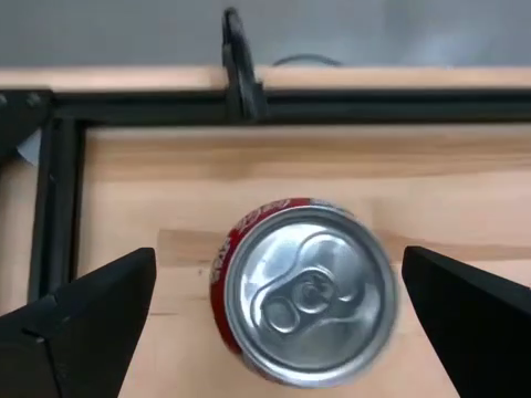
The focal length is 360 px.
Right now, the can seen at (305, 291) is 1.0 cm from the gripper tips.
